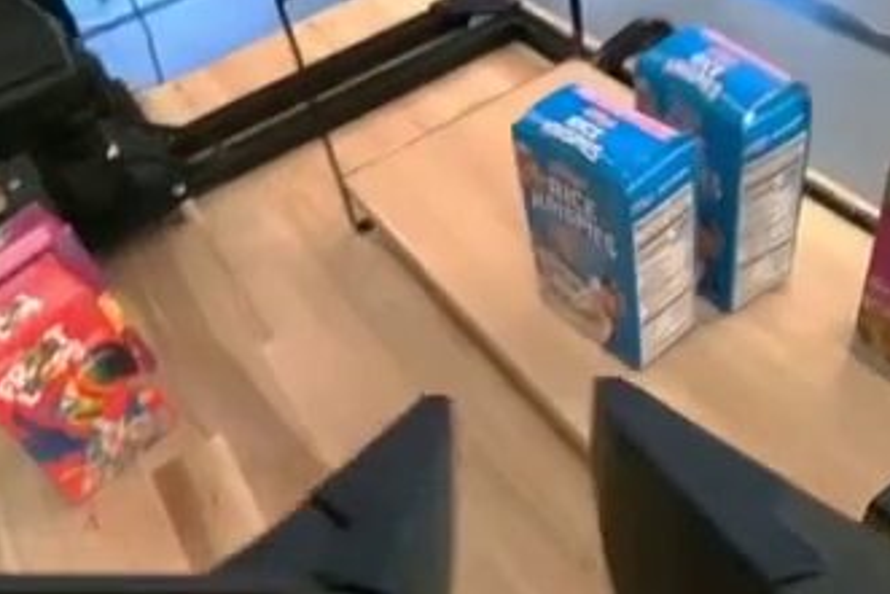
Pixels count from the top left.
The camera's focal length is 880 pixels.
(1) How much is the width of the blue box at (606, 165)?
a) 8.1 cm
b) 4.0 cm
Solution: a)
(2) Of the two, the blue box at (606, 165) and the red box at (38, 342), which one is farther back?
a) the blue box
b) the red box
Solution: b)
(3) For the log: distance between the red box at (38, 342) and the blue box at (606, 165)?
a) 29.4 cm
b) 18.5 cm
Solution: a)
